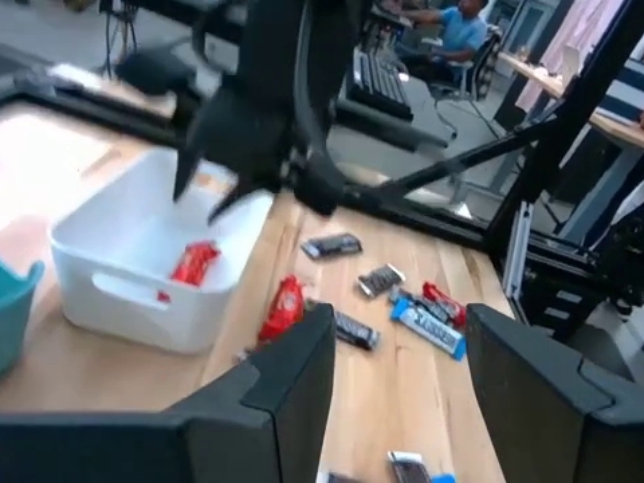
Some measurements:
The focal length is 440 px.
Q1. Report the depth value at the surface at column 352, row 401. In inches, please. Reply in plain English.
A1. The camera sees the surface at column 352, row 401 at a depth of 15.0 in.

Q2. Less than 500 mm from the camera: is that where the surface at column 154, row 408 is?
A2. yes

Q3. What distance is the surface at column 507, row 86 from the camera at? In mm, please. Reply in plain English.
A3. The camera is separated from the surface at column 507, row 86 by 4044 mm.

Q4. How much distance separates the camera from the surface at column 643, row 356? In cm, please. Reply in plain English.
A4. From the viewpoint of this photo, the surface at column 643, row 356 is 216.7 cm away.

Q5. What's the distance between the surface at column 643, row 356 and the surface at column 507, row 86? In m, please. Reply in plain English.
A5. In the real scene, the surface at column 643, row 356 and the surface at column 507, row 86 are separated by 2.830 m, point to point.

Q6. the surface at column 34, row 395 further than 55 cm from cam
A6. no

